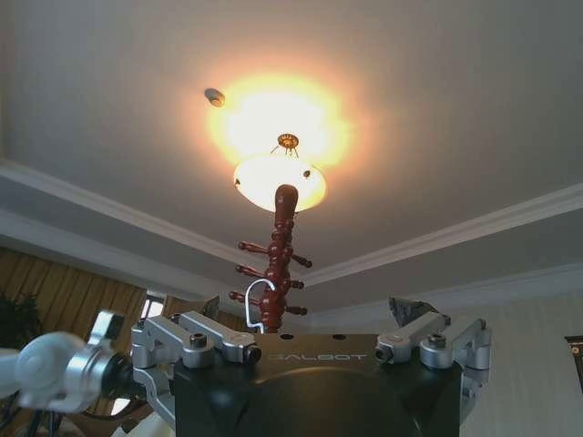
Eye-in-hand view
- So which is further, the spot at column 209, row 35 or the spot at column 419, row 247?
- I think the spot at column 419, row 247.
- Can you measure the spot at column 65, row 175 to the spot at column 52, row 309?
- I'd say 6.8 feet.
- What's the depth of the spot at column 528, row 383 in this frame?
- Estimated at 10.0 feet.
- is the spot at column 43, row 356 nearer to camera compared to the spot at column 52, row 309
Write 1 for yes and 0 for no.
- 1
- What is the distance between the camera and the spot at column 65, row 175?
- Around 10.6 feet.
- Quick one: depth of the spot at column 435, row 247?
- I'd estimate 10.4 feet.
